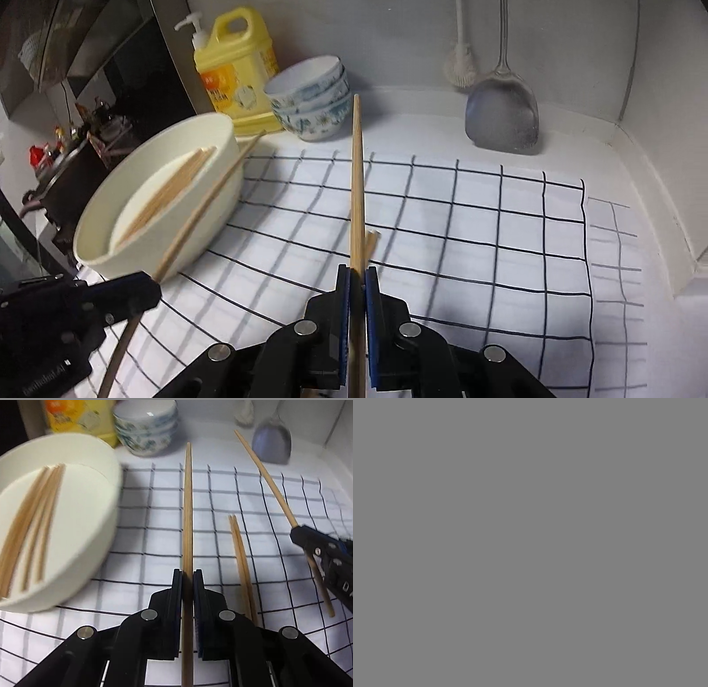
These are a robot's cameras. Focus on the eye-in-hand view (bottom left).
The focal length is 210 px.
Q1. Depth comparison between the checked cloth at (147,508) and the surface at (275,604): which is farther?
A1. I think the checked cloth at (147,508).

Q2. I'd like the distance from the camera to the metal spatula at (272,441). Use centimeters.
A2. Roughly 33.7 cm from the viewpoint.

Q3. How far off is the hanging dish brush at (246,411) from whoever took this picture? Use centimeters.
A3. It's 35.4 cm away.

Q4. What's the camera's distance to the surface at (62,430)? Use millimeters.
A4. Somewhere near 304 mm.

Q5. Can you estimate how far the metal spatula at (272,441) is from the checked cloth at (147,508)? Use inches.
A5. roughly 11.0 in

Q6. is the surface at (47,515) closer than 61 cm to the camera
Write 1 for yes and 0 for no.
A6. 1

